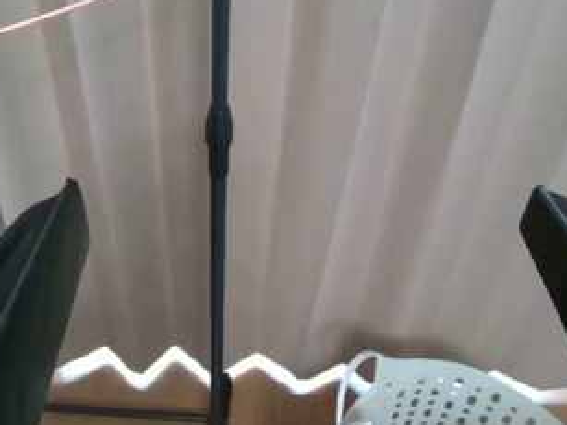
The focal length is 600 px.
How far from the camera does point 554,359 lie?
137.5cm

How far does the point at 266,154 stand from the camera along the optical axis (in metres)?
1.065

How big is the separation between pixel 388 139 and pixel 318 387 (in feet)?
2.258

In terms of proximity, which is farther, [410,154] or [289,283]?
[289,283]

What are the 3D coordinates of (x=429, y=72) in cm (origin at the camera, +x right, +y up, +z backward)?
(21.9, 20.9, -92.1)

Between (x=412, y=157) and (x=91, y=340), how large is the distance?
2.754 ft

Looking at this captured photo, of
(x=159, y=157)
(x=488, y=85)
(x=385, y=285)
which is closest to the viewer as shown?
(x=488, y=85)

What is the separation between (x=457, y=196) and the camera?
1.049 metres

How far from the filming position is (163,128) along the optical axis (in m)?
1.011

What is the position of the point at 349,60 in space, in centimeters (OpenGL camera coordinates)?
(9.7, 22.2, -89.6)

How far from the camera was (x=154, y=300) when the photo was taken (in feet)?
4.180

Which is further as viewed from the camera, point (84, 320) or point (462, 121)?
point (84, 320)

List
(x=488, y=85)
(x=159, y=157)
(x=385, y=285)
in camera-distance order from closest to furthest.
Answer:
(x=488, y=85), (x=159, y=157), (x=385, y=285)

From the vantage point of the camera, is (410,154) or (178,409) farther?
(178,409)

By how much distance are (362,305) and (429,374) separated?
229mm

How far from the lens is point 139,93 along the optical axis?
0.960 m

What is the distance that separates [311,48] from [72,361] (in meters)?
0.927

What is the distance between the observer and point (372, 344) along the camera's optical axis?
1.349m

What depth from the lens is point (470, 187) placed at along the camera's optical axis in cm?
104.1

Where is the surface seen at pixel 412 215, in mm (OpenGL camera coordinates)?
(232, -6, -1094)

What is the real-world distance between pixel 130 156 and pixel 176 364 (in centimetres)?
61.6

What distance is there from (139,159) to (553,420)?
2.779 ft

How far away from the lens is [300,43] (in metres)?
0.917
